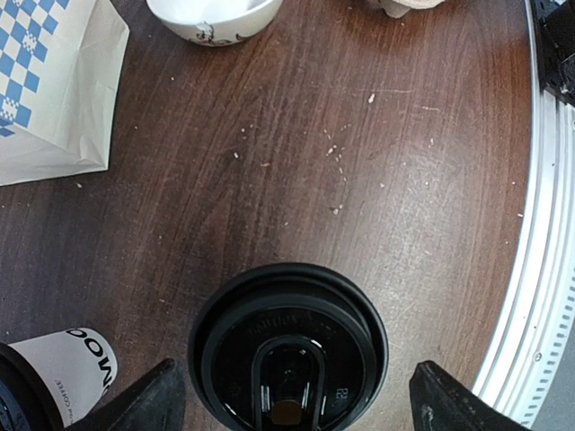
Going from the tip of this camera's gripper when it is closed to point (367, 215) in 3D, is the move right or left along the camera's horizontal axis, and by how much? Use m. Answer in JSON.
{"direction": "right", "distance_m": 0.056}

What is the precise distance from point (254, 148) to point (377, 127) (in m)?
0.10

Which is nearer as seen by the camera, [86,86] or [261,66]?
[86,86]

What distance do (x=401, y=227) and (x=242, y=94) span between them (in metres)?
0.17

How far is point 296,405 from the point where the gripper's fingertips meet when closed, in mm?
25

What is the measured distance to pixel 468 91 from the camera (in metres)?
0.24

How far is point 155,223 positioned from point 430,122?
0.25 meters

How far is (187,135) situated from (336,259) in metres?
0.16

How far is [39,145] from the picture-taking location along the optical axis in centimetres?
14.6

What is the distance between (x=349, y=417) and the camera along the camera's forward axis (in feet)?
0.36

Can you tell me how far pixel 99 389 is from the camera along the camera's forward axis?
0.599 ft

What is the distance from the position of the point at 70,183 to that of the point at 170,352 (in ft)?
0.59

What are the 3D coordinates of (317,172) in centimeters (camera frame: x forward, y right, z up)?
(23.5, 1.7, 4.0)

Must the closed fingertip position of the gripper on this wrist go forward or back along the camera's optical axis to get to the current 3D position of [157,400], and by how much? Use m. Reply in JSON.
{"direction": "back", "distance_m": 0.019}

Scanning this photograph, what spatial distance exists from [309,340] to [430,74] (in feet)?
0.85

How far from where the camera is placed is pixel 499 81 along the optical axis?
24.7 centimetres

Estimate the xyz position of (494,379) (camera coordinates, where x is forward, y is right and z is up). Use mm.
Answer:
(232, 201, -157)

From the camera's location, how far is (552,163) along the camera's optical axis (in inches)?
9.63

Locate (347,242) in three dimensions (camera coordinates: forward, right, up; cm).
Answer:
(23.4, 4.0, -1.5)

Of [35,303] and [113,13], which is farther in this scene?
[35,303]

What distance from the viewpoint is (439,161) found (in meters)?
0.24

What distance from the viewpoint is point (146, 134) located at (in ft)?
0.76

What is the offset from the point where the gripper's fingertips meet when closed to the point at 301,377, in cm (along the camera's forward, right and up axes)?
(1.7, 0.1, -0.8)

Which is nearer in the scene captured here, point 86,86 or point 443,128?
point 86,86

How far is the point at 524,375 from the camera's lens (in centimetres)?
23.2
